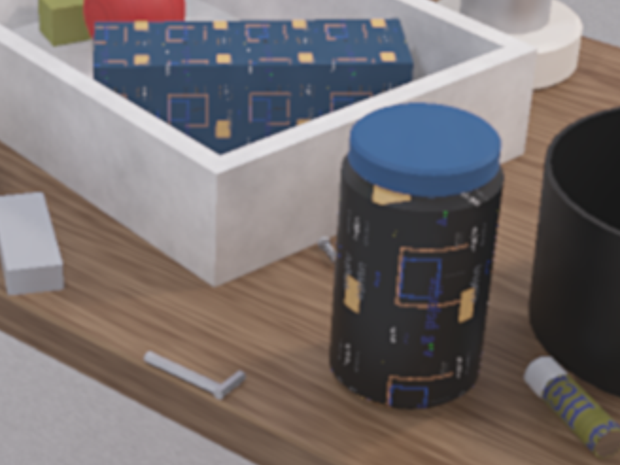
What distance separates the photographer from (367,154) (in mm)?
797

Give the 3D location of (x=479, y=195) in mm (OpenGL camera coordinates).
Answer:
(80, 17, -801)

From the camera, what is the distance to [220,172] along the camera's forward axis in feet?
2.997

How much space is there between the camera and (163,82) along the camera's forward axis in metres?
1.036

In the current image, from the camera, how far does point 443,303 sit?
0.821m

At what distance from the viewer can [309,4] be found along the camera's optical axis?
1196 mm

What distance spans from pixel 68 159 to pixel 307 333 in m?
0.215

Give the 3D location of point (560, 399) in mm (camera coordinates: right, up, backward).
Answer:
(126, -85, -850)

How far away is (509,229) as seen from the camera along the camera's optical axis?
1.019 m

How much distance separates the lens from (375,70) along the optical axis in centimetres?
104.6

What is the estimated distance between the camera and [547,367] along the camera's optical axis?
86.7 cm
